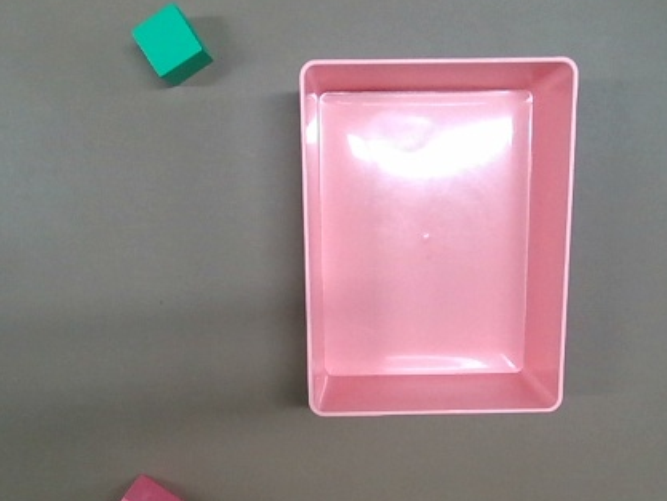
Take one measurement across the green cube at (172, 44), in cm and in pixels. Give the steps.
Actual size ≈ 5.2 cm
Opposite edges: (147, 61), (194, 30)
Size in pixels = √((194 - 147)² + (61 - 30)²) = 56 px
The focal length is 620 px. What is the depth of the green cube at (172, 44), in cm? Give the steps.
Depth = focal length × actual size / size in pixels = 620 × 5.2 / 56 = 57.6 cm
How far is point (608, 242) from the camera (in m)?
0.66
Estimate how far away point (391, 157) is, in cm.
63.7
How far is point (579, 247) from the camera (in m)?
0.66
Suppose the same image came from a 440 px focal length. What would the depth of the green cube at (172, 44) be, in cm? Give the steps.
Depth = focal length × actual size / size in pixels = 440 × 5.2 / 56 = 40.9 cm
